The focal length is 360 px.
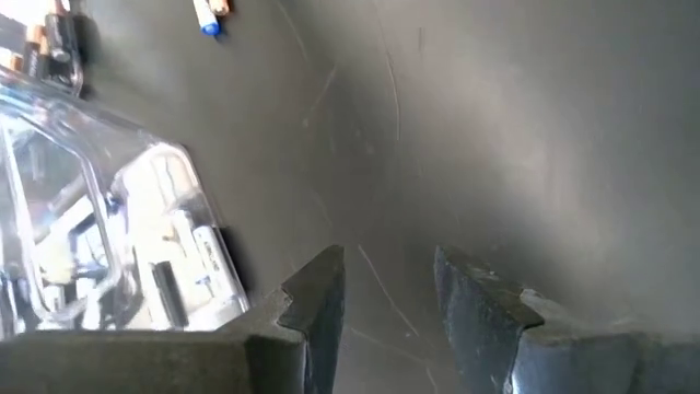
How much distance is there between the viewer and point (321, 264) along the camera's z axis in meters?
0.088

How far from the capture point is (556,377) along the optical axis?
0.166ft

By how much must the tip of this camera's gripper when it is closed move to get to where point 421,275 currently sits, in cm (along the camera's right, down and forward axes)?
(2.1, 1.6, 5.1)

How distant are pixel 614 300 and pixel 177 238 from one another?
21.7cm

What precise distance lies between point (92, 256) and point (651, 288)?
0.277 metres

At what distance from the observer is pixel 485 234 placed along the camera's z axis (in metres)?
0.152

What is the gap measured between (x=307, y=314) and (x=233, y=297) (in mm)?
143

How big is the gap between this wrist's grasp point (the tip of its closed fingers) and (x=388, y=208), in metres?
0.063

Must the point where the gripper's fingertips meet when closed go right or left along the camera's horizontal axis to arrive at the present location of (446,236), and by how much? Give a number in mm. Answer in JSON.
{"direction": "right", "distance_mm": 32}

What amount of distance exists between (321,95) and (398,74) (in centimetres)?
4.4

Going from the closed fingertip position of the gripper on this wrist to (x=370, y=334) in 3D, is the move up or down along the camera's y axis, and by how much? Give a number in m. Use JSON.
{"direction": "down", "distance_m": 0.045}

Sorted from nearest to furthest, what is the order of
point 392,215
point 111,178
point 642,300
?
point 642,300, point 392,215, point 111,178

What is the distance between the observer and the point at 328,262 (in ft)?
0.294

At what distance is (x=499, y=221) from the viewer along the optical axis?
5.92 inches

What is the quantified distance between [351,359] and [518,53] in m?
0.160

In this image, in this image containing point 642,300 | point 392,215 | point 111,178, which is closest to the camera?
point 642,300

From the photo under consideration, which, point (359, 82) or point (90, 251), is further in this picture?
point (90, 251)

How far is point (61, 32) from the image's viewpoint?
28.1 centimetres

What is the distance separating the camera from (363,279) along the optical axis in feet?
0.561

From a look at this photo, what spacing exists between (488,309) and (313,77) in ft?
0.534

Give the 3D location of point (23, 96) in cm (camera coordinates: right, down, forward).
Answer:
(-19.9, -6.1, 21.3)

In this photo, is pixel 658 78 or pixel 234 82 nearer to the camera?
pixel 658 78

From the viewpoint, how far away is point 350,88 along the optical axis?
0.613 ft

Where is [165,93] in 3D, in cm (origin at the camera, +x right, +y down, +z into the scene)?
(-12.9, -7.3, 24.5)

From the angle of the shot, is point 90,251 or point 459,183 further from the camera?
point 90,251

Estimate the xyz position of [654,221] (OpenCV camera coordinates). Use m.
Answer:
(0.112, 0.009, 0.130)

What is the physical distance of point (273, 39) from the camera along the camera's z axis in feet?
0.696
